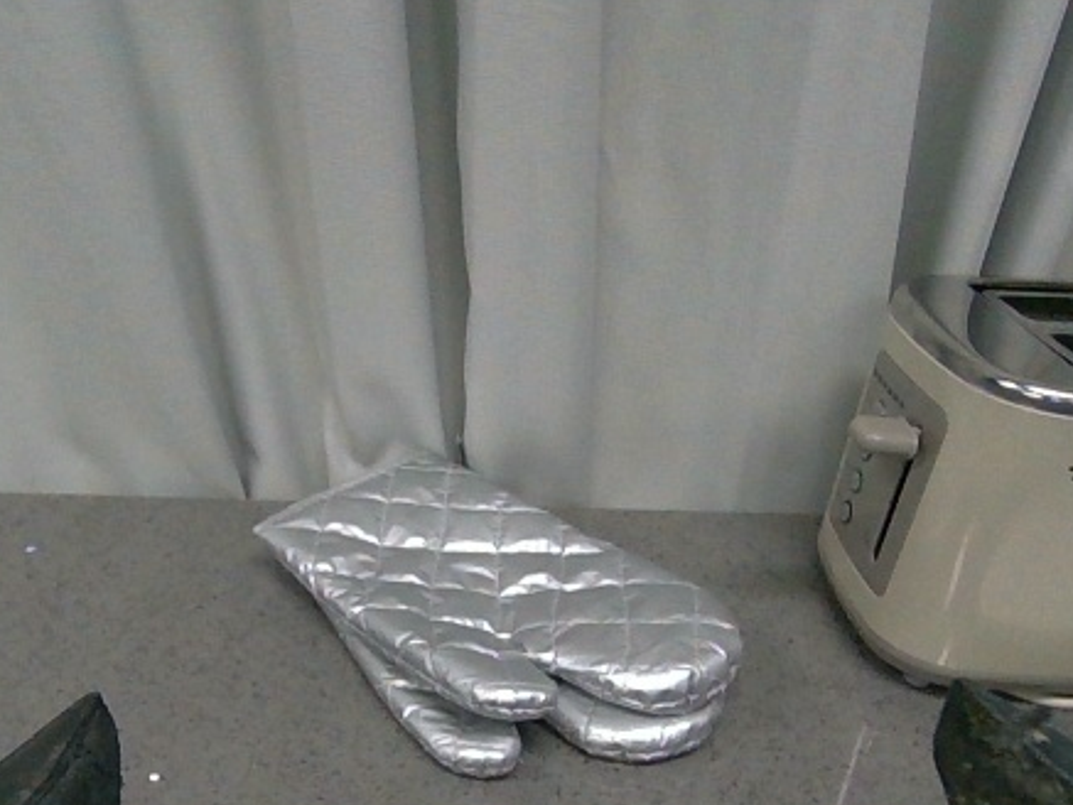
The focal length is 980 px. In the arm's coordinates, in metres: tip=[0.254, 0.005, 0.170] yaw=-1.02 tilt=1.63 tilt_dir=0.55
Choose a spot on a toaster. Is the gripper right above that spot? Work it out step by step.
Toaster: at (1027, 487)
Going straight down, the gripper lands: below the picture
Offset right in the picture ~ 0.275 m
Offset up in the picture ~ 0.327 m
Picture right, in the arm's axes = (cos(yaw), sin(yaw)) = (cos(-1.02), sin(-1.02)) = (0.523, -0.852)
Picture up, in the arm's axes = (-sin(yaw), cos(yaw)) = (0.852, 0.523)
Move = offset right * picture right + offset up * picture up = 0.275 * (0.523, -0.852) + 0.327 * (0.852, 0.523) = (0.422, -0.063) m
Goal = tip + move = (0.254, 0.005) + (0.422, -0.063) = (0.676, -0.058) m
Length of the move = sqrt(0.422**2 + (-0.063)**2) = 0.427 m
Lined up (within 0.02 m)? 0.427 >= 0.02, so no
